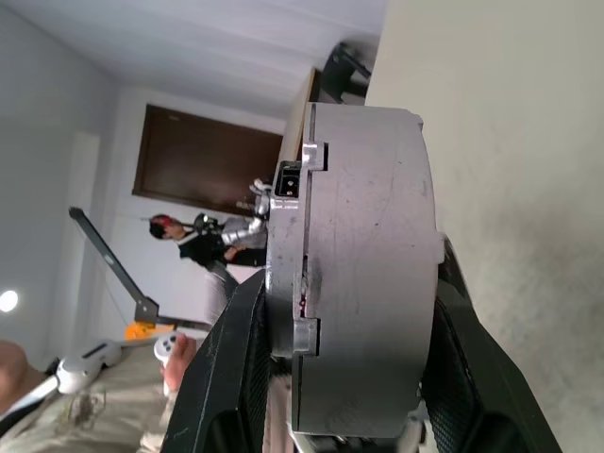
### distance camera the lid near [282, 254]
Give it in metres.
0.08 metres

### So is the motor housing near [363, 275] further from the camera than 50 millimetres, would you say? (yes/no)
Yes

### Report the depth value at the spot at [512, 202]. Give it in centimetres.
26 centimetres

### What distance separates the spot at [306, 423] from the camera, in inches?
3 inches

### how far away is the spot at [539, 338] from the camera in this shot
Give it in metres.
0.22 metres

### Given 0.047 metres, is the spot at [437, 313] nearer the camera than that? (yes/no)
No

